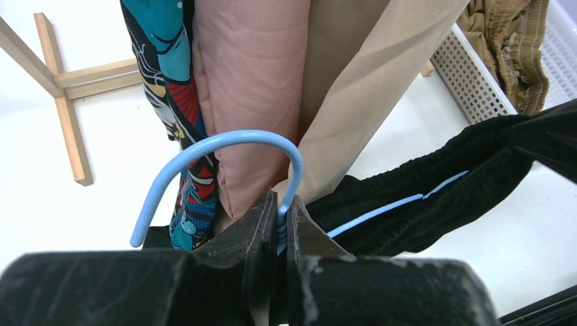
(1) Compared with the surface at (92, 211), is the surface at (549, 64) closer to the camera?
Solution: no
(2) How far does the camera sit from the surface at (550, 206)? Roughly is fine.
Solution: around 53 cm
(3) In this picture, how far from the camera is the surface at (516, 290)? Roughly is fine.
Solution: around 46 cm
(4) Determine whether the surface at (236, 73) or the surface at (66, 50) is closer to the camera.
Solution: the surface at (236, 73)
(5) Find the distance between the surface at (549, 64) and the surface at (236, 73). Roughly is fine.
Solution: around 72 cm
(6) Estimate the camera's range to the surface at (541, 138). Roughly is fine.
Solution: around 22 cm
